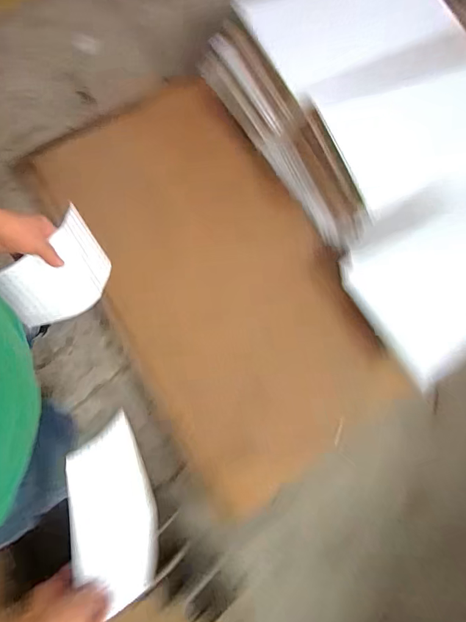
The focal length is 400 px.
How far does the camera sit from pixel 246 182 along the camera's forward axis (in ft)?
4.461

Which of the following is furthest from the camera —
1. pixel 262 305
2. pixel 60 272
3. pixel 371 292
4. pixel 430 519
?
pixel 430 519

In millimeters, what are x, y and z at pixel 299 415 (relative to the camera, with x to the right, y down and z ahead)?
(164, 272, 1314)

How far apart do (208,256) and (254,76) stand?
61.1 centimetres

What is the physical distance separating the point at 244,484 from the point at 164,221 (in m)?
0.840

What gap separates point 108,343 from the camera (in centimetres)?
134.6

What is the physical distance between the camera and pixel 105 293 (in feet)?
4.543

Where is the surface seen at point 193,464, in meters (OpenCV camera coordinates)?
(-0.139, 0.429, 1.321)

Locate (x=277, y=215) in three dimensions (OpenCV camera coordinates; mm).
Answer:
(136, -332, 1370)

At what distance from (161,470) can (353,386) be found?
0.619 meters

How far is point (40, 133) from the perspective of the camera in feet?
4.439

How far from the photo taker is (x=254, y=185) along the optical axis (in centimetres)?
135.4

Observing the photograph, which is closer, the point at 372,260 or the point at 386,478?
the point at 372,260

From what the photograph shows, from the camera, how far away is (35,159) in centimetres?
130.5

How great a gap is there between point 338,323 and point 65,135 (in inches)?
44.91

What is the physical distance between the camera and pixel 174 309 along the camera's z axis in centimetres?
142.1

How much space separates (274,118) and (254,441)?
3.130 ft

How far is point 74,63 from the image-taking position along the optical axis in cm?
144.6

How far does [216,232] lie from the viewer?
142.3 cm

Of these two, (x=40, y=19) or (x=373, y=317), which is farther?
(x=40, y=19)

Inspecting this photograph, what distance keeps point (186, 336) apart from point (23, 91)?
1.193 metres

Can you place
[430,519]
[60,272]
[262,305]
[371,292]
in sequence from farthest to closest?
1. [430,519]
2. [262,305]
3. [371,292]
4. [60,272]
